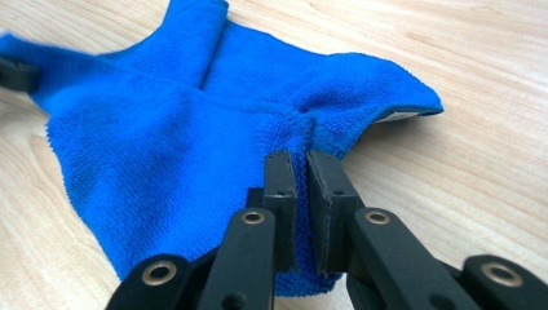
**Along the viewing direction, how far away is the spot at pixel (x=216, y=155) (cm)? A rough figure will do.**
16 cm

**The cloth @ (x=162, y=129) — depth (cm)? A rough figure will do.**
16 cm

**Find the depth of the spot at pixel (x=349, y=251). I need it in cm. A rough figure will do.**
7 cm

**Is the spot at pixel (x=392, y=182) further back in the scene than the spot at pixel (x=230, y=243)?**
yes

**Roughly how far is the spot at pixel (x=230, y=243) from the cloth @ (x=162, y=129) in the actual scene (cm)? A rough figure will do.**
12 cm

**How far does the spot at pixel (x=13, y=149) lie from the point of view of this shot (cm)? A rough figure will do.**
19 cm

**Is the gap between the camera and the spot at pixel (x=433, y=93) smaller than 10 cm?**
no

